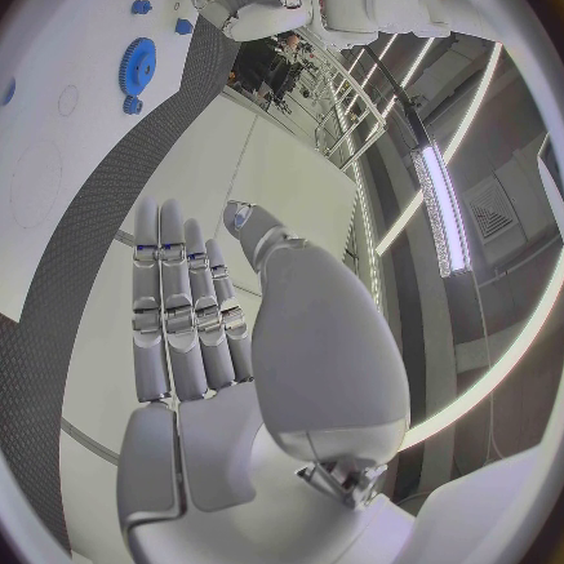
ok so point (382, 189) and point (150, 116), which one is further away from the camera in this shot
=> point (382, 189)
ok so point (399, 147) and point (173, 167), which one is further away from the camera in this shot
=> point (399, 147)
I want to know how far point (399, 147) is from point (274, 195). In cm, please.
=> 278.6
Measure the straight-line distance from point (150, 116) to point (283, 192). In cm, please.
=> 107.6
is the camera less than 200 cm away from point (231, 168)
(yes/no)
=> Yes.
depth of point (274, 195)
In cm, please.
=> 117.6
